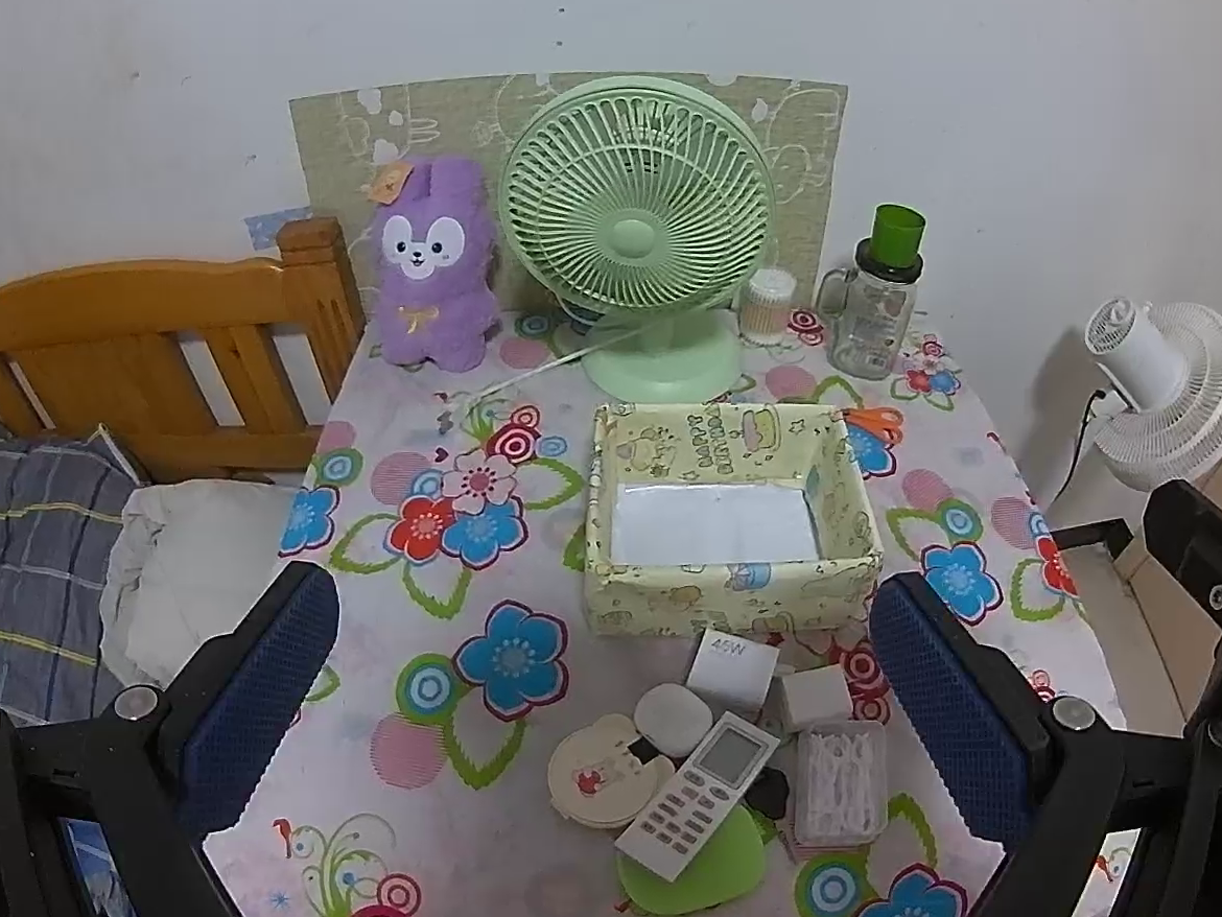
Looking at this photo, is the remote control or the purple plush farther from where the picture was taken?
the purple plush
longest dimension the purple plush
8.5 inches
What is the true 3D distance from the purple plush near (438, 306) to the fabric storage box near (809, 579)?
17.4 inches
